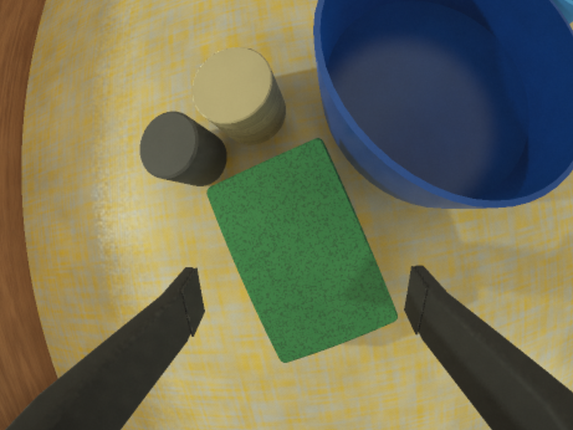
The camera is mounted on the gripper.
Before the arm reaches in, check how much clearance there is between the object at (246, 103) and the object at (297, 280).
2 centimeters
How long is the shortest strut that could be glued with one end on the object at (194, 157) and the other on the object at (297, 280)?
1 centimeter
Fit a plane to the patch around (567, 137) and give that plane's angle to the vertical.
1°
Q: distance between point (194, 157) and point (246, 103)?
4 centimeters
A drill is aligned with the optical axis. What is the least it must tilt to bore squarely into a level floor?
8°
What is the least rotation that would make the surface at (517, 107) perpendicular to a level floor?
90°
